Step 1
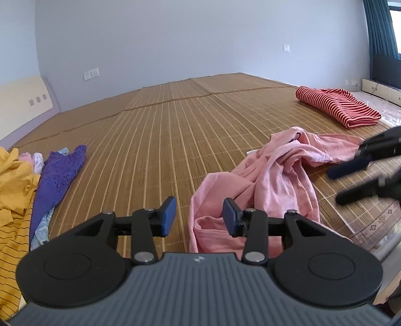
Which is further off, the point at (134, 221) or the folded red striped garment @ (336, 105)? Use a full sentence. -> Of the point at (134, 221) and the folded red striped garment @ (336, 105), the one farther from the camera is the folded red striped garment @ (336, 105).
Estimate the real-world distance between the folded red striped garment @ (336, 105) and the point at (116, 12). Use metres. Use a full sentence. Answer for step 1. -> The straight-line distance between the folded red striped garment @ (336, 105) and the point at (116, 12) is 1.80 m.
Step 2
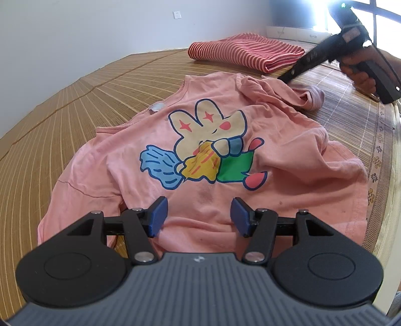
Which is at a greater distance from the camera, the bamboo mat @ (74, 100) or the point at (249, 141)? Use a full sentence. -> Of the bamboo mat @ (74, 100) and the point at (249, 141), the more remote from the camera is the bamboo mat @ (74, 100).
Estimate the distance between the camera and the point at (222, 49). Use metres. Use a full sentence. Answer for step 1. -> In camera coordinates, the point at (222, 49) has a depth of 1.62 m.
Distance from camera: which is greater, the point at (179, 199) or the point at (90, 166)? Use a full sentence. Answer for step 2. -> Of the point at (179, 199) and the point at (90, 166), the one sitting further away is the point at (90, 166).
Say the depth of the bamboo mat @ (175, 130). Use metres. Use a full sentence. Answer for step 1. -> Along the camera's viewing axis, the bamboo mat @ (175, 130) is 0.54 m out.
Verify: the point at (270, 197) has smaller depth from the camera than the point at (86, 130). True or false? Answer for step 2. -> True
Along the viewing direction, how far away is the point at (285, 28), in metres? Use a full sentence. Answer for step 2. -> Looking through the camera, the point at (285, 28) is about 2.34 m away.
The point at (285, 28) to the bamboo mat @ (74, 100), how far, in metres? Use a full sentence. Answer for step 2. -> The direct distance between the point at (285, 28) and the bamboo mat @ (74, 100) works out to 3.23 m.
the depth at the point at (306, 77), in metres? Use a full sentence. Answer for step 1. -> Seen from the camera, the point at (306, 77) lies at a depth of 1.99 m.
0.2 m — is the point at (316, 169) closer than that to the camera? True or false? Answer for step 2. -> True
